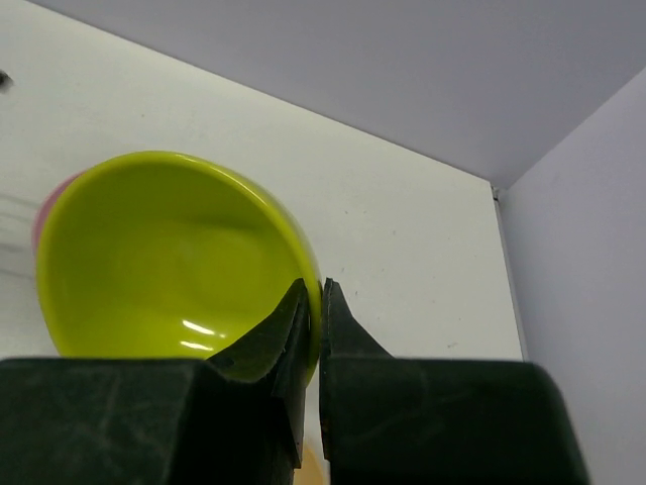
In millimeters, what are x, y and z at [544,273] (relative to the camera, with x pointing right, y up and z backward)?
(344, -53, -635)

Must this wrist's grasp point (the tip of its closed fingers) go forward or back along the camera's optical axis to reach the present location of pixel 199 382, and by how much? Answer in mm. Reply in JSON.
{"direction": "back", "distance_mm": 113}

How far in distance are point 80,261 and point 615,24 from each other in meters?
0.662

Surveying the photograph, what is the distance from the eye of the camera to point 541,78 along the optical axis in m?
0.588

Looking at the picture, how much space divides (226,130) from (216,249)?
452mm

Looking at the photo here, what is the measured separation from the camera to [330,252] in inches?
21.52

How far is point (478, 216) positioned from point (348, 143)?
0.266m

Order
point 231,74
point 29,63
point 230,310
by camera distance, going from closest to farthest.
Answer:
point 230,310, point 29,63, point 231,74

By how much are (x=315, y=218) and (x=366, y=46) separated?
0.861ft

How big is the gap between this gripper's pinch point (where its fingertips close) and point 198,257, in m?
0.068

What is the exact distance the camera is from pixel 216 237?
18.3cm

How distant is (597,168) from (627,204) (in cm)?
8.6

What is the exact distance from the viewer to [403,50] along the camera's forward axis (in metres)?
0.576

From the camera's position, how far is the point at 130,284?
17.7cm

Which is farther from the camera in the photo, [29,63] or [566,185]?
[566,185]

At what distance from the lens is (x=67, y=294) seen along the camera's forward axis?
15.8cm

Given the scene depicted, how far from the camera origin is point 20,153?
1.499ft

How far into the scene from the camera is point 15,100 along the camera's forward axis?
1.609 ft

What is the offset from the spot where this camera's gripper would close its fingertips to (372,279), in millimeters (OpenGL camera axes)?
(63, -35, -400)

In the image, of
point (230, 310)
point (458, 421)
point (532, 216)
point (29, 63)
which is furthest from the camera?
point (532, 216)

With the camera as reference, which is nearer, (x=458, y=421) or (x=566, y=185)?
(x=458, y=421)

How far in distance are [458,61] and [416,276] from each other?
0.322 meters

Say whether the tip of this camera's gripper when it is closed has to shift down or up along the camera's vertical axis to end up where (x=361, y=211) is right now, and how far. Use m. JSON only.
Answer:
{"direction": "up", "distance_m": 0.062}

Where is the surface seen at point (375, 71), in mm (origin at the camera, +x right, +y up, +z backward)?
(69, 259, -608)

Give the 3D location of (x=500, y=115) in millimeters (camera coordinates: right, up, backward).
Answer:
(279, 205, -650)

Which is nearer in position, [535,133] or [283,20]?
[283,20]

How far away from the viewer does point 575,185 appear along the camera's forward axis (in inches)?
24.50
